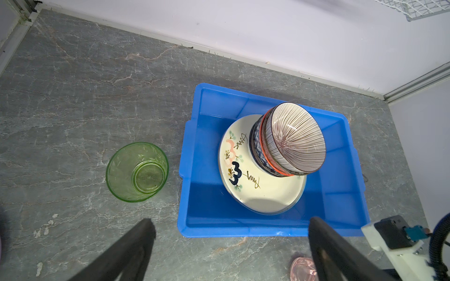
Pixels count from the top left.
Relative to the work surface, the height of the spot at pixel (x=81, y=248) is 0.0 inches.
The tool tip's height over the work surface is 10.0 inches.
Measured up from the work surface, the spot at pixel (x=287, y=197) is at 2.0 inches.
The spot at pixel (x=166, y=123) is 0.0 inches above the work surface.
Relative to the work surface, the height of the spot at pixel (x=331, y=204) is 1.1 inches.
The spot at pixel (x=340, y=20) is 6.1 inches above the work surface.
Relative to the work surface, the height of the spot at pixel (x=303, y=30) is 4.2 inches.
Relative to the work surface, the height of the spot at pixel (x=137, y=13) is 1.0 inches.
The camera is 14.0 inches above the work surface.
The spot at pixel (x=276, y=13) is 4.8 inches above the work surface.
